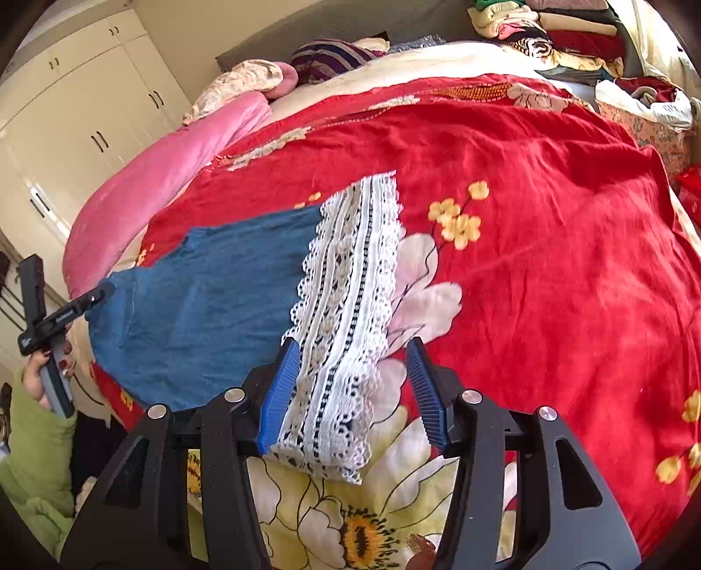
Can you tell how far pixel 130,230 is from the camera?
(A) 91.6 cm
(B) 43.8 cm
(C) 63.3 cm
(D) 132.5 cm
C
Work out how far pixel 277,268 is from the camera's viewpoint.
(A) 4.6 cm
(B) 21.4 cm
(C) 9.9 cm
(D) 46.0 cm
B
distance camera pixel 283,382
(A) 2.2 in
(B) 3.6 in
B
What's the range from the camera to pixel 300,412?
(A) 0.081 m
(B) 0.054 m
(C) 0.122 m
C
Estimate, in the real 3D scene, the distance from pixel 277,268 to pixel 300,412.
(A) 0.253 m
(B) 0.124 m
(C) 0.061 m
B
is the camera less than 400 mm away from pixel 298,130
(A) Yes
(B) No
B
